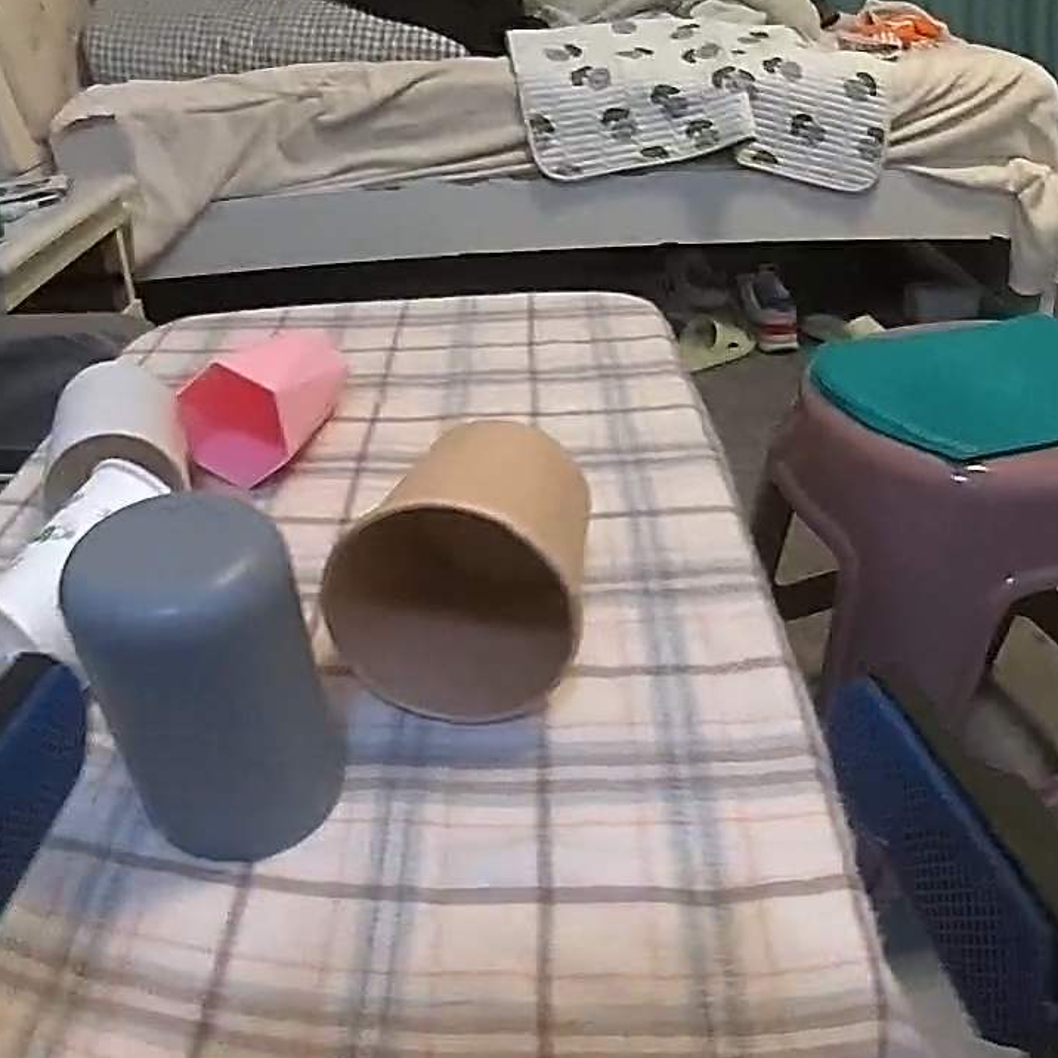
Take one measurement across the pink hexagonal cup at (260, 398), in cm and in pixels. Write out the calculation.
Real span ~ 6.1 cm
Edges: (225, 355), (302, 449)
Apparent span = sqrt((302 - 225)**2 + (449 - 355)**2) = 122 px
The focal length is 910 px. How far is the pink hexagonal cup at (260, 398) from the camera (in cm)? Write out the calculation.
Depth = focal length * real span / apparent span = 910 * 6.1 / 122 = 45.5 cm
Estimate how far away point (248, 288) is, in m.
1.759
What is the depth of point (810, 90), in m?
1.442
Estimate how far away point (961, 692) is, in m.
0.548
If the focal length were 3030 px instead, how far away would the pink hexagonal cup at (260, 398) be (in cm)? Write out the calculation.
Depth = focal length * real span / apparent span = 3030 * 6.1 / 122 = 151.5 cm
